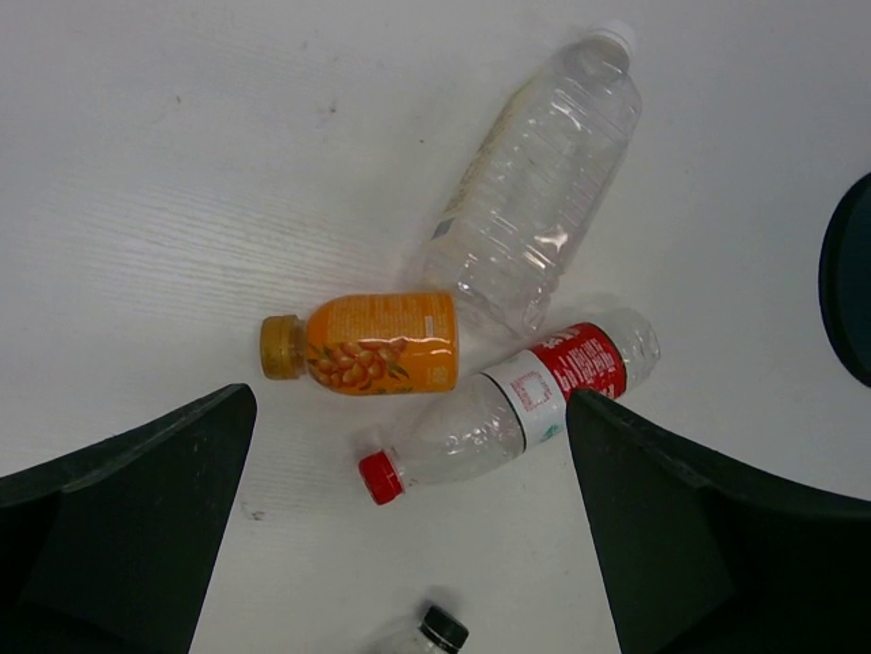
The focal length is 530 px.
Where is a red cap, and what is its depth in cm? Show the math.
Location: (379, 476)
Edges: (370, 455), (391, 499)
Apparent size = sqrt((391 - 370)**2 + (499 - 455)**2) = 49 px
Real size ~ 3.0 cm
Depth = focal length * real size / apparent size = 530 * 3.0 / 49 = 32.4 cm
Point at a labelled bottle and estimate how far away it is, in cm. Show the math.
Location: (364, 344)
Edges: (260, 348), (456, 341)
Apparent size = sqrt((456 - 260)**2 + (348 - 341)**2) = 196 px
Real size ~ 11.5 cm
Depth = focal length * real size / apparent size = 530 * 11.5 / 196 = 31.1 cm
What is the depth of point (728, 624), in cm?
7.0
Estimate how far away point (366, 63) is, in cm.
36.1
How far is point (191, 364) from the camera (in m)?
0.331
